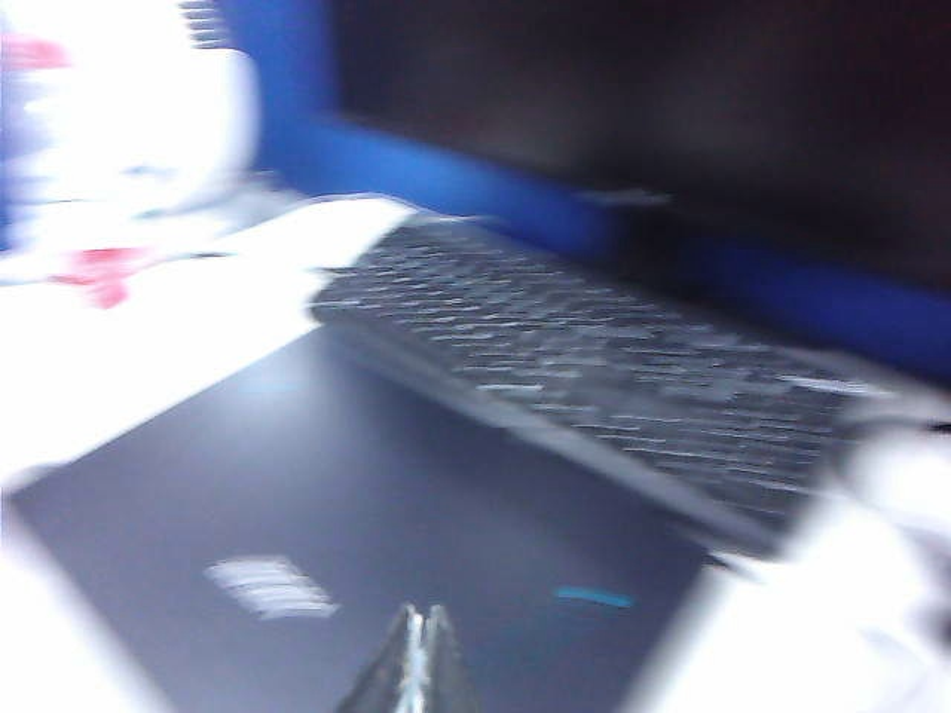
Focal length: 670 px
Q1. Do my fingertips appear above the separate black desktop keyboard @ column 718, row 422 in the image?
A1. no

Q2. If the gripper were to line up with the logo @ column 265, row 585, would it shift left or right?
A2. left

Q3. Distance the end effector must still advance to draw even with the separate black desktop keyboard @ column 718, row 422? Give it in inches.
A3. 11.4 inches

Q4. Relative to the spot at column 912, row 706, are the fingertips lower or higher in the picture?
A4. higher

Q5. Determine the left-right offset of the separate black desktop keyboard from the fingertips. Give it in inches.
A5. 6.0 inches to the right

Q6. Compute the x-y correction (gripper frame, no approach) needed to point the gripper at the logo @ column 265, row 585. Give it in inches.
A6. 4.1 inches to the left; 7.6 inches down

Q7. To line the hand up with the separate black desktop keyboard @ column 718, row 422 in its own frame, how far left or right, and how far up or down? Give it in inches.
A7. 6.0 inches to the right; 7.2 inches down

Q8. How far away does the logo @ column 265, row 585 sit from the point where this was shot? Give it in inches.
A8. 13.3 inches

